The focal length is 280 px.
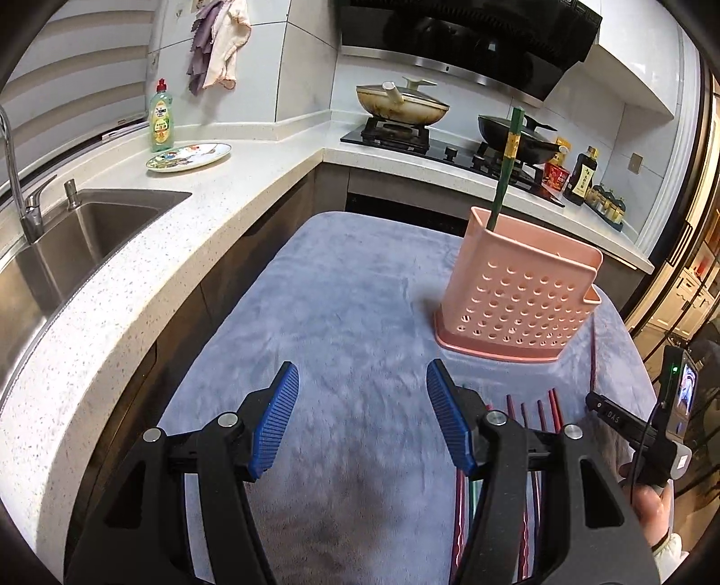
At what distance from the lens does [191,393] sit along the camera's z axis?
0.698 feet

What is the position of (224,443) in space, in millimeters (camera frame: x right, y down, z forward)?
(-39, 43, 63)

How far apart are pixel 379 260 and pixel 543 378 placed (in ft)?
0.93

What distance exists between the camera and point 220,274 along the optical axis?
35.3 centimetres

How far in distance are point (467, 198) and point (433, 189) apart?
0.10 metres

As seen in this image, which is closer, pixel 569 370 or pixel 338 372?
pixel 338 372

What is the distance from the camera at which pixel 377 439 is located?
21.2 cm

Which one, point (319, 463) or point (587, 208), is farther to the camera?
point (587, 208)

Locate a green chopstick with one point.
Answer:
(506, 166)

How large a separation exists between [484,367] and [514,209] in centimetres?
57.4

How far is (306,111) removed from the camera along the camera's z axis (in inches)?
31.82

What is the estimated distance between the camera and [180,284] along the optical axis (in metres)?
0.24

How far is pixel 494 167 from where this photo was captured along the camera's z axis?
32.26 inches

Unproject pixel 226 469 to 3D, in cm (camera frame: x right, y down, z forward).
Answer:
(-3.4, 4.5, 5.4)

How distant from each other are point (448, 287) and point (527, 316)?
96mm

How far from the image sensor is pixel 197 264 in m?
0.27

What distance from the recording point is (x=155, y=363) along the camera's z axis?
209 millimetres

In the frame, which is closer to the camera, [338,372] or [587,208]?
[338,372]
